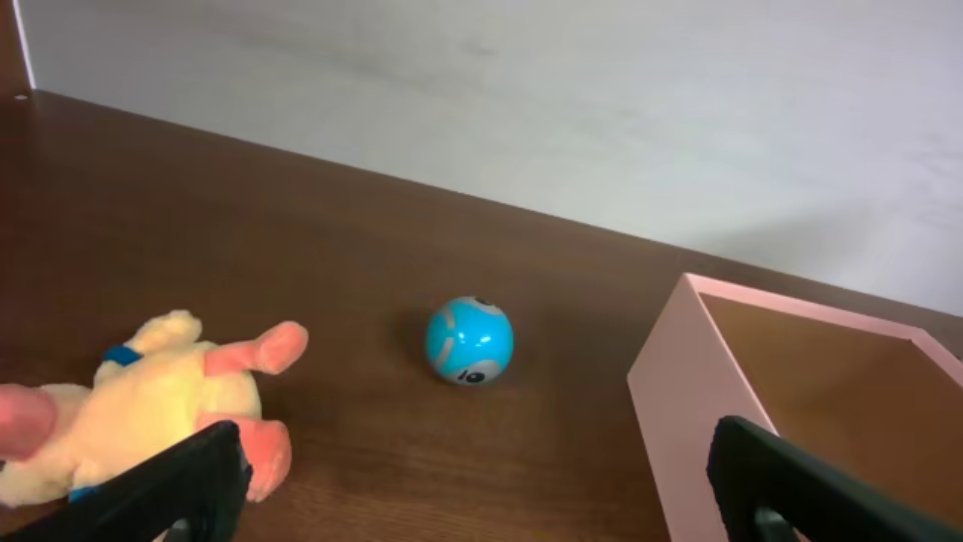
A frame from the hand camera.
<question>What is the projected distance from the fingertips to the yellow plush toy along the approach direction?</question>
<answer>~106 mm</answer>
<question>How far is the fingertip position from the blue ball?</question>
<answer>~216 mm</answer>
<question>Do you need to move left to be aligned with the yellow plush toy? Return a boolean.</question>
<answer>true</answer>
